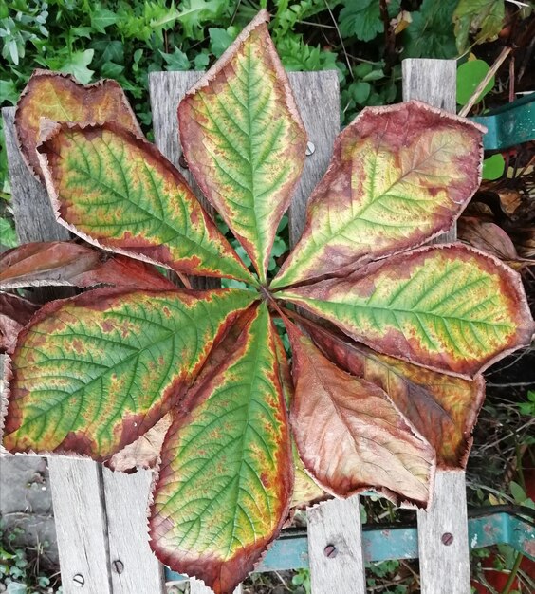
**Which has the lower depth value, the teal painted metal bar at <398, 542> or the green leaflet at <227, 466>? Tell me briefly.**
Looks like the green leaflet.

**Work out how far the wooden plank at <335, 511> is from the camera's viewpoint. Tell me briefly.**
32.6 inches from the camera.

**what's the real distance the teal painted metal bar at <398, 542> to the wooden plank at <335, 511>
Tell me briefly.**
About 3.1 inches.

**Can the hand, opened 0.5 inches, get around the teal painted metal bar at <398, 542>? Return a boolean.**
false

